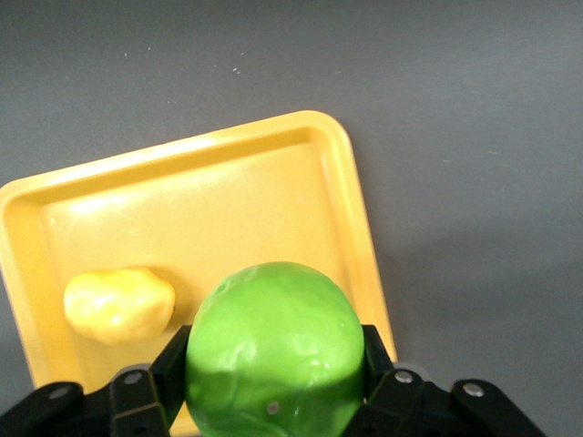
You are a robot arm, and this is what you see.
Prompt: please estimate depth for the point at x=103, y=45
Use a full sentence.
Response: The point at x=103, y=45 is at a depth of 12.6 inches.

Prompt: Compute the depth of the point at x=41, y=391 in camera coordinates. Use a full sentence.
Response: In this image, the depth of the point at x=41, y=391 is roughly 4.0 inches.

Prompt: I'd like the distance from the camera to the point at x=504, y=55. Use a full sentence.
Response: The estimated depth of the point at x=504, y=55 from the camera is 12.7 inches.

Prompt: Need depth of the point at x=179, y=371 from the camera. Use a full sentence.
Response: The photo places the point at x=179, y=371 at a depth of 5.2 inches.

Prompt: Please verify whether the lens is less than 30 inches from the point at x=156, y=33. Answer yes or no.
Response: yes

Prompt: How far does the camera sit from the point at x=336, y=127? Use a full sentence.
Response: The scene depth at the point at x=336, y=127 is 11.7 inches.

Prompt: I want to know how far the point at x=320, y=25 is from the camera. Use a full sentence.
Response: The estimated depth of the point at x=320, y=25 from the camera is 12.6 inches.

Prompt: distance between the point at x=336, y=127 and the point at x=504, y=55? Use a full sentence.
Response: The direct distance between the point at x=336, y=127 and the point at x=504, y=55 works out to 6.9 inches.

